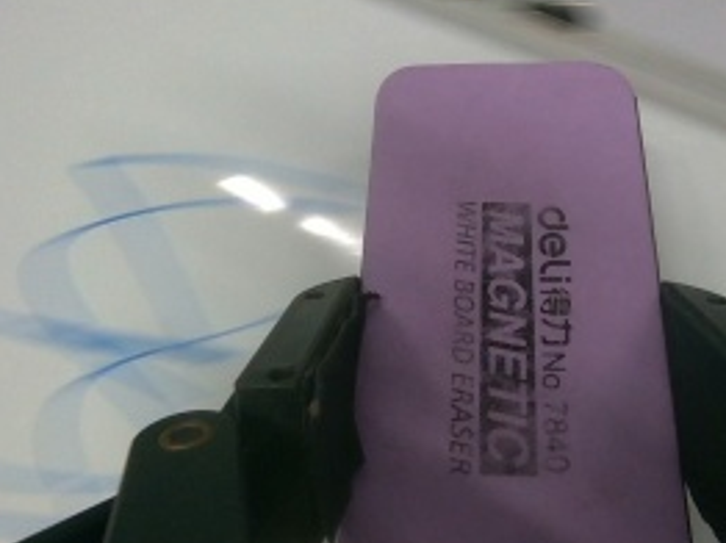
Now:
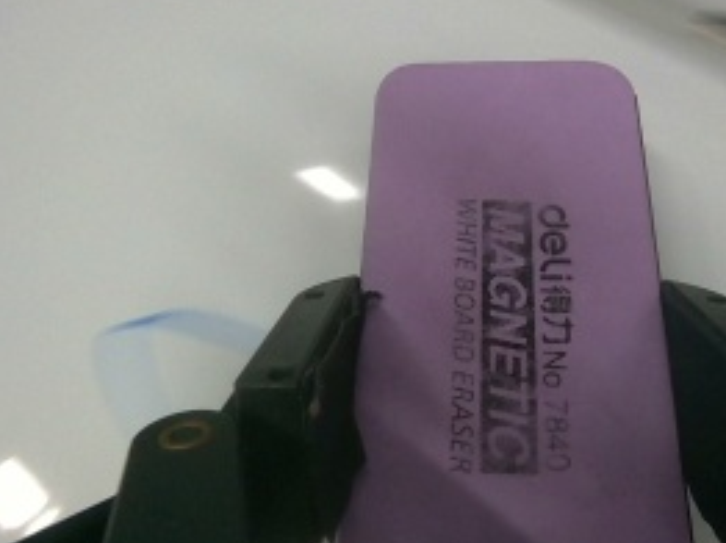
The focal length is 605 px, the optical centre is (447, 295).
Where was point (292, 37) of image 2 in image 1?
out of view
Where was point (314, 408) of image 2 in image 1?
on the gripper
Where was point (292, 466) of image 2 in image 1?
on the gripper
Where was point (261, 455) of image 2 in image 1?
on the gripper
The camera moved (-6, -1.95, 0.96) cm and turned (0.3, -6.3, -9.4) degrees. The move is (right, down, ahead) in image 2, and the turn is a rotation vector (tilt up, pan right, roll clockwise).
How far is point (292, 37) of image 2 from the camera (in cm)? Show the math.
Match in image 1: out of view, so can't triangulate
Estimated depth ≈ 16.0 cm
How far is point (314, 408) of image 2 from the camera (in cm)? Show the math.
Match in image 1: it moves with the camera, so can't triangulate
Estimated depth ≈ 6.9 cm
